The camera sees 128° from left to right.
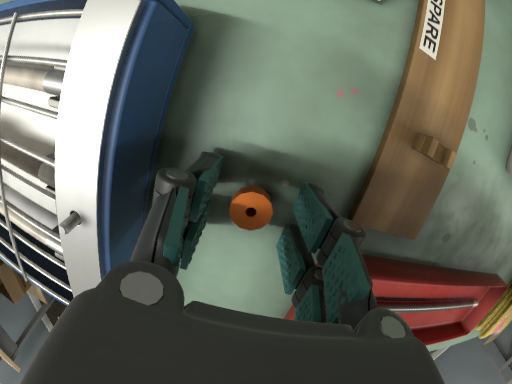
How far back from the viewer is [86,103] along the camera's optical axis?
67 millimetres

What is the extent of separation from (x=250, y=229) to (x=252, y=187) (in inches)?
1.02

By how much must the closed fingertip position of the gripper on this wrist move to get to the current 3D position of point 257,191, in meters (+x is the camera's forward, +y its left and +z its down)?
(0.005, -0.003, -0.015)

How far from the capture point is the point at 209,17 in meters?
0.104

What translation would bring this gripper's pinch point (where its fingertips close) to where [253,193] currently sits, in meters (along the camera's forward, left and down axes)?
(0.002, -0.001, -0.014)

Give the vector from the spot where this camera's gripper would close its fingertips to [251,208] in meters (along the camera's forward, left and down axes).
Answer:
(0.018, 0.001, -0.004)

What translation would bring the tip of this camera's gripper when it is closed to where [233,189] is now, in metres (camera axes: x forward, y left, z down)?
(0.017, 0.012, -0.016)

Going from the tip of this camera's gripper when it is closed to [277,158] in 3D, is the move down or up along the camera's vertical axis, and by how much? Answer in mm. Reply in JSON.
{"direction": "up", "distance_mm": 35}

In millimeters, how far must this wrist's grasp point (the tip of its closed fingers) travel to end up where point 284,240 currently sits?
30

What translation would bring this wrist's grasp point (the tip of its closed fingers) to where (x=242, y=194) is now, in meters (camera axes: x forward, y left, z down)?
(0.002, 0.005, -0.013)

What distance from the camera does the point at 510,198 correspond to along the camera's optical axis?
0.151 m

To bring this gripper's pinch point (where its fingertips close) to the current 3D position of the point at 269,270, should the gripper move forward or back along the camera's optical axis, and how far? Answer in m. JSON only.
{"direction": "forward", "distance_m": 0.044}

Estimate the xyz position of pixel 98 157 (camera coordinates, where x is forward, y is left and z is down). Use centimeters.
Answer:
(7.5, 6.3, -1.4)

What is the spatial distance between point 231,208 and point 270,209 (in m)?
0.023

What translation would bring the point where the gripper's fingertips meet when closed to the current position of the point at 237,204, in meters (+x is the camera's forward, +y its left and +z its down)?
(0.005, 0.008, -0.007)

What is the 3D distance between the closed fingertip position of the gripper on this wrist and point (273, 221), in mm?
31

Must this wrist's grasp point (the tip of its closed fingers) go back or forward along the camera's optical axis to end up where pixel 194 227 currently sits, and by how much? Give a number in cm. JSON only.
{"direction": "back", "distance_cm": 1.8}

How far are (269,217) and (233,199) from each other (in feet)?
0.079

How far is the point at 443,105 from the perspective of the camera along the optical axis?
113 millimetres

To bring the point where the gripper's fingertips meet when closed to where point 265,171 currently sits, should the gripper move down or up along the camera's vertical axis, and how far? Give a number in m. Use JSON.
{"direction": "up", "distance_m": 0.027}
